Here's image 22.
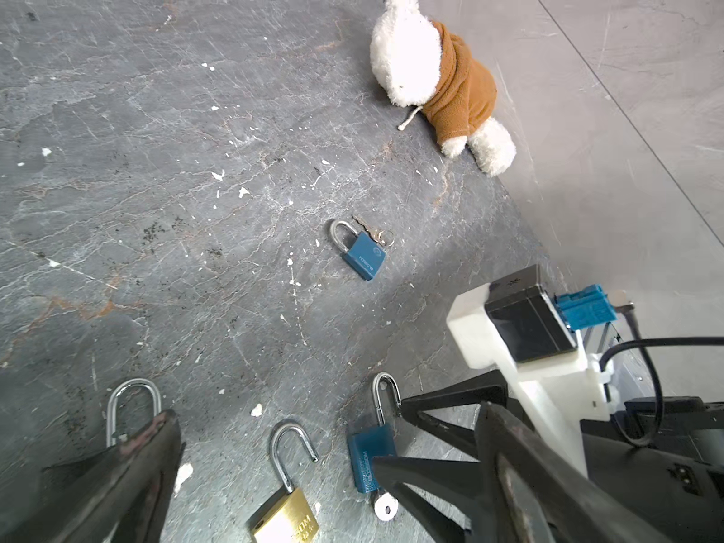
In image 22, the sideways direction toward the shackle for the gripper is left.
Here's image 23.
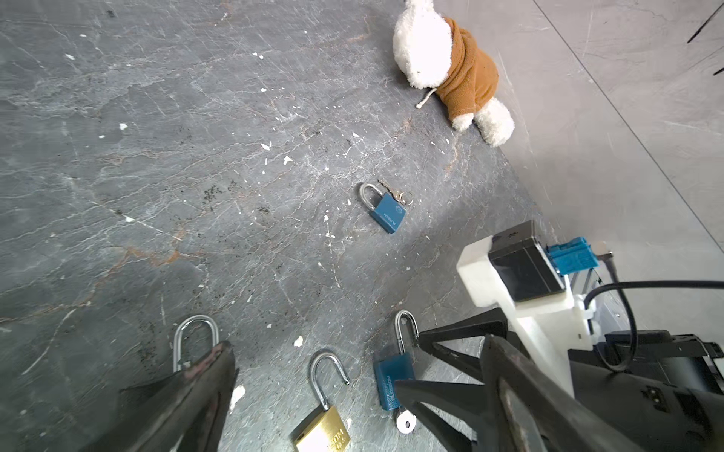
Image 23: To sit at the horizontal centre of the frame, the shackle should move right.
